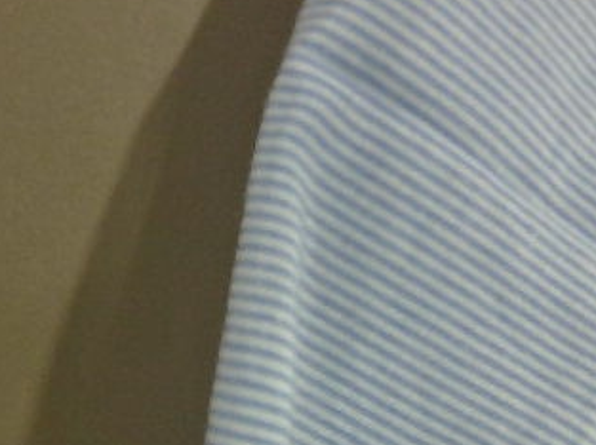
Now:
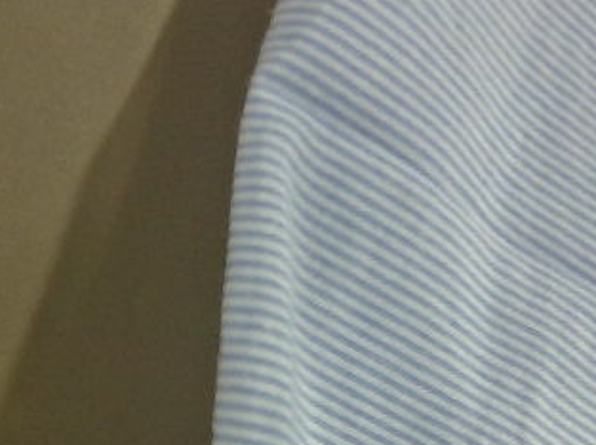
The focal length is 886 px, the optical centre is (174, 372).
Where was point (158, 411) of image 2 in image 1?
[193, 438]
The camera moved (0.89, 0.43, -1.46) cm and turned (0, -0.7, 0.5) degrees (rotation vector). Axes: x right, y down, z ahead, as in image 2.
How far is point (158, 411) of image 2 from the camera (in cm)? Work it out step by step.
In image 1: (193, 438)
Lens distortion: small
Without the rotation = (193, 438) rotated by (0, 0.7, -0.5) degrees = (204, 438)
Disparity in x = 204 - 158 = 46 px
Pixels from centre = 204 - 174 = 30 px
Depth = (focal length * move right - pixels from centre * move ahead) / disparity = (886 * 0.89 - 30 * (-1.46)) / 46 = (788.54 - (-43.8)) / 46 = 832.34 / 46 = 18.1 cm
